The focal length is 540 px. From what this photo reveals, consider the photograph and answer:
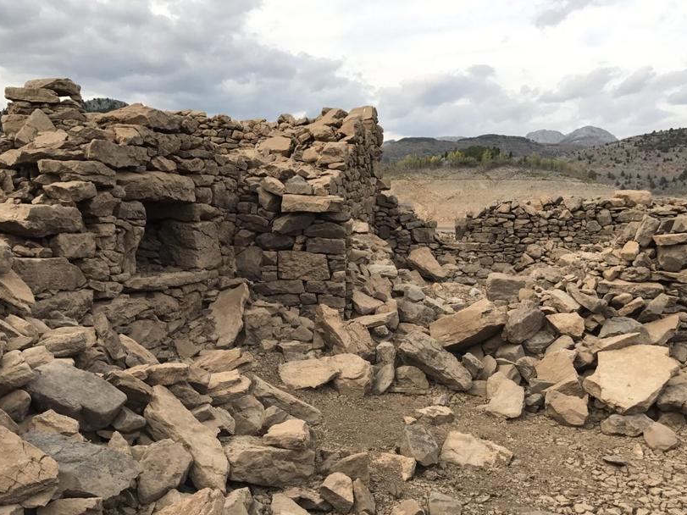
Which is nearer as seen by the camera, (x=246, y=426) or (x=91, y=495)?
(x=91, y=495)

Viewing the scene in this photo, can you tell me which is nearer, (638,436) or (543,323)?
(638,436)

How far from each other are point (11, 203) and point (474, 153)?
35348 mm

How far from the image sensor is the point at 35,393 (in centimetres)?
329

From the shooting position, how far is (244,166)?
26.5ft

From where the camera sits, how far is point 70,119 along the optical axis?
8.41 m

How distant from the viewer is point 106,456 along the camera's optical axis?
3.08 meters

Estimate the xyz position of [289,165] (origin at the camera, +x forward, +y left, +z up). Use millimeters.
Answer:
(8899, 898, 1522)

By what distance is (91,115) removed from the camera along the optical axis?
910 cm

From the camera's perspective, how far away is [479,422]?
5876mm

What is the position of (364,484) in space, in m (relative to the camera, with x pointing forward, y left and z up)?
(4.22, -0.17, -1.78)

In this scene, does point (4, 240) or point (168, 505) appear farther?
point (4, 240)

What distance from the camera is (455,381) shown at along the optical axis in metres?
6.46

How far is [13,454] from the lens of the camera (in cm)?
266

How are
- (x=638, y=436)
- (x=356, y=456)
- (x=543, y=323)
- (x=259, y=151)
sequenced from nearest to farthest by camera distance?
(x=356, y=456) → (x=638, y=436) → (x=543, y=323) → (x=259, y=151)

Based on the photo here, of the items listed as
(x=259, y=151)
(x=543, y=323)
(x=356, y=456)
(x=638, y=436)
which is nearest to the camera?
(x=356, y=456)

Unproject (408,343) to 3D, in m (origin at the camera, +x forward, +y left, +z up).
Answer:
(6.78, -0.82, -1.08)

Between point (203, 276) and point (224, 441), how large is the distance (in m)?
3.37

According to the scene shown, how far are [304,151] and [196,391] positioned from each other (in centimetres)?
663

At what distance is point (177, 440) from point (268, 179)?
4712 millimetres

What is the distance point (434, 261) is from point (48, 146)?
824 centimetres

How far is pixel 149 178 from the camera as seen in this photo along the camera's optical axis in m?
6.36

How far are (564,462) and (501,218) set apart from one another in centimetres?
957
